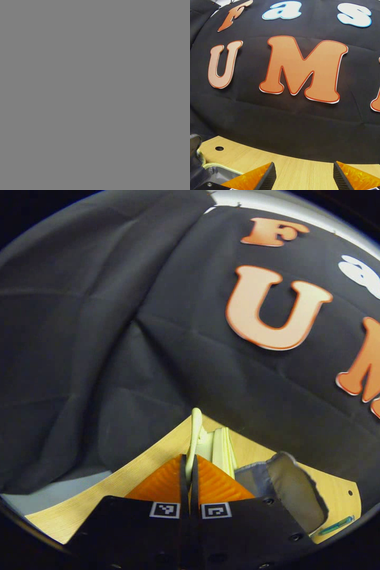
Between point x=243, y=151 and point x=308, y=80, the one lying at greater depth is point x=243, y=151.
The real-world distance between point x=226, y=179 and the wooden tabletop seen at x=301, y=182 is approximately 31.5 centimeters.
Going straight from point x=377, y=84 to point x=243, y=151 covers 76.3 centimeters.
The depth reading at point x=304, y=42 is 49.3 centimeters.
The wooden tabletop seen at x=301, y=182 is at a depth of 37.9 centimeters.
